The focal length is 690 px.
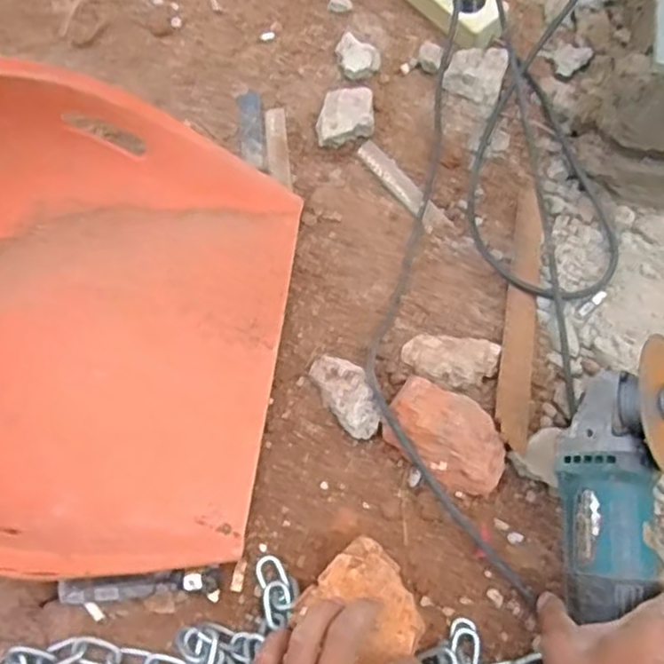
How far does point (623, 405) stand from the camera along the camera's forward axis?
50.3 cm

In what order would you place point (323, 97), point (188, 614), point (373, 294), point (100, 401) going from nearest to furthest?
point (188, 614) → point (100, 401) → point (373, 294) → point (323, 97)

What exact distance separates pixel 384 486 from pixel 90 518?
9.71 inches

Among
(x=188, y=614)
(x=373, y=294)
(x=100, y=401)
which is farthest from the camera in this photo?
(x=373, y=294)

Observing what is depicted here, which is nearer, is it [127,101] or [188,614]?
[188,614]

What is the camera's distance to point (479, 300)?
27.78 inches

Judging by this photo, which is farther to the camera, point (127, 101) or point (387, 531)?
point (127, 101)

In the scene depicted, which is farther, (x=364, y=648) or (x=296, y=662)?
(x=364, y=648)

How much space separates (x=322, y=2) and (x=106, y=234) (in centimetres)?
42.5

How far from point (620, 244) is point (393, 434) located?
32.5 centimetres

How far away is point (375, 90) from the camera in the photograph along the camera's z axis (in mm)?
800

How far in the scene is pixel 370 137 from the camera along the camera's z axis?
789mm

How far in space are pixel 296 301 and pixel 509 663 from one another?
1.245ft

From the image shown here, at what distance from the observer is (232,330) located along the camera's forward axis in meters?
0.674

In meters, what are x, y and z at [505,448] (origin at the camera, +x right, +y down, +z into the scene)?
(0.149, 0.100, 0.594)

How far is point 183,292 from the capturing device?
27.27 inches

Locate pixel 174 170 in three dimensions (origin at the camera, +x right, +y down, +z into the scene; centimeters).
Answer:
(-16.7, -17.1, 73.5)

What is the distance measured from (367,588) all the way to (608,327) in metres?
0.343

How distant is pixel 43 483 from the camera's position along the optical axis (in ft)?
1.906

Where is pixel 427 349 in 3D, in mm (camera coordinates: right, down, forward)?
(89, 16, 647)

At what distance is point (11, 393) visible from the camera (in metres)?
0.637

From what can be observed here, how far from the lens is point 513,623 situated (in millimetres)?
552

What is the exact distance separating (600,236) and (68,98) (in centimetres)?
55.3
